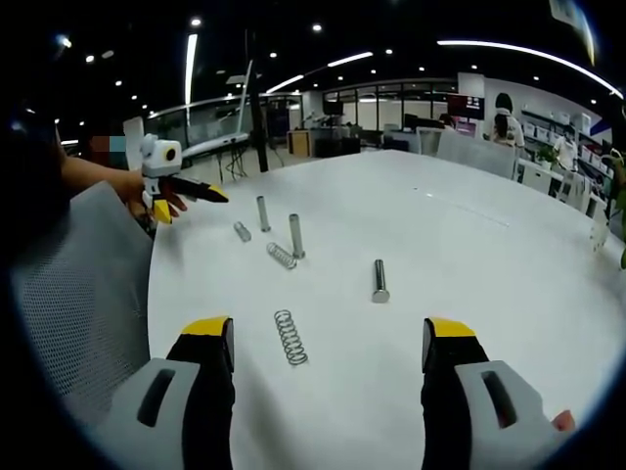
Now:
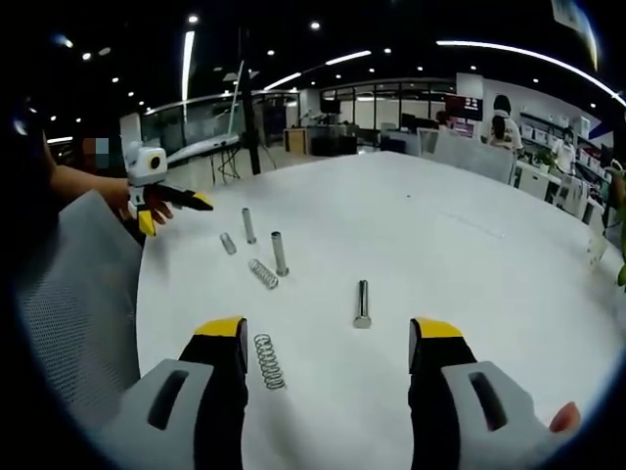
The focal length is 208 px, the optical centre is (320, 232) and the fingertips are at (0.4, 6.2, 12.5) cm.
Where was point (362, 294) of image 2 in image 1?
[378, 271]
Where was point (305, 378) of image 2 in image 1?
[323, 356]
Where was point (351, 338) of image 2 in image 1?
[369, 312]
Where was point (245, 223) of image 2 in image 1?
[259, 212]
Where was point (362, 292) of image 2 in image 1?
[378, 270]
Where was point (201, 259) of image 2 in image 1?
[215, 248]
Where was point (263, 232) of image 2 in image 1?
[278, 218]
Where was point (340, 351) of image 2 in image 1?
[360, 324]
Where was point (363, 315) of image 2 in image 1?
[381, 289]
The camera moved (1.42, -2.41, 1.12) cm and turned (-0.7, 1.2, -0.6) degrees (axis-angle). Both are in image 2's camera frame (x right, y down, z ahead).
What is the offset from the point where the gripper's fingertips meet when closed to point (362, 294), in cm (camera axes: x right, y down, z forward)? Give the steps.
Match in image 1: (378, 271)
Lens distortion: small
Without the rotation = (378, 271) rotated by (0.7, -1.2, 0.6) degrees = (373, 269)
Parallax in y = 269 − 294 = -25 px
Pixels from centre = 269 − 232 = 37 px
Depth = (focal length × move down − pixels from centre × move ahead) / parallax = (208 × (-2.41) − 37 × 1.12) / (-25) = (-501.28 − 41.44) / (-25) = -542.72 / (-25) = 21.7 cm
Right of the camera ≈ 4.5 cm
Down from the camera ≈ 6.8 cm
Offset = (right, down, depth) − fingertips = (4.5, 6.8, 21.7) − (0.4, 6.2, 12.5) = (4.1, 0.6, 9.2) cm
Between the fingers? no
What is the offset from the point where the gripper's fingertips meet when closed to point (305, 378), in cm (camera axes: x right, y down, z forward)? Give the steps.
Match in image 1: (323, 356)
Lens distortion: too large to triangulate
Estimated depth ≈ 14.1 cm
Right of the camera ≈ -1.3 cm
Down from the camera ≈ 12.1 cm
Offset = (right, down, depth) − fingertips = (-1.3, 12.1, 14.1) − (0.4, 6.2, 12.5) = (-1.7, 5.9, 1.6) cm
Between the fingers? no
